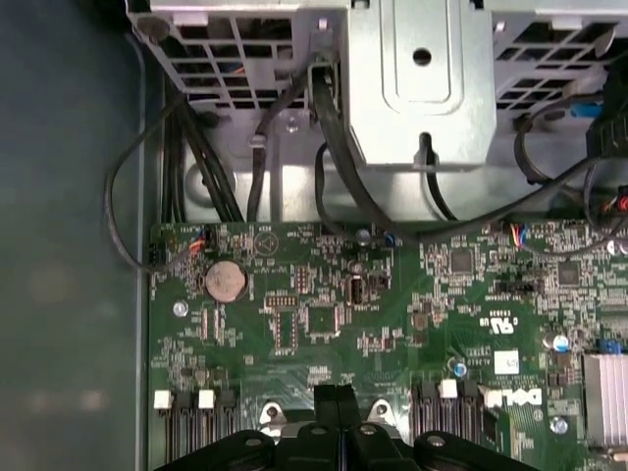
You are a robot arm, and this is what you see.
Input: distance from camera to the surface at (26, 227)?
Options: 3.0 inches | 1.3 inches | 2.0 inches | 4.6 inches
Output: 4.6 inches
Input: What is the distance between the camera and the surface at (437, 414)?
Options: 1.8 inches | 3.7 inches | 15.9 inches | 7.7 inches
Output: 7.7 inches
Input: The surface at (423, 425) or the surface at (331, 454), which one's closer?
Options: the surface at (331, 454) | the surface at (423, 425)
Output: the surface at (331, 454)
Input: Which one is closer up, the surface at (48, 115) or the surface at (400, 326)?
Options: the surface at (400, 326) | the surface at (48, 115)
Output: the surface at (48, 115)
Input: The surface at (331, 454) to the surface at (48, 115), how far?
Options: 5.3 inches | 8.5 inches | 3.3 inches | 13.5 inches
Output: 5.3 inches
